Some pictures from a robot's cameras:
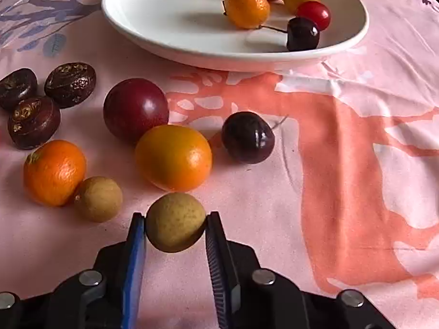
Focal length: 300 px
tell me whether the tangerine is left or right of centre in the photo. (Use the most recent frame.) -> left
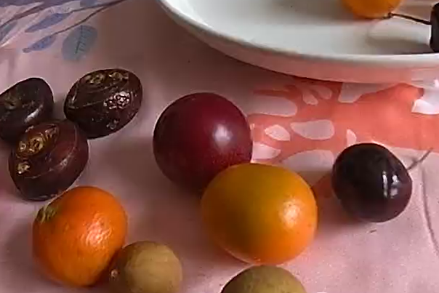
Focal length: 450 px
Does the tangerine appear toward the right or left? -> left
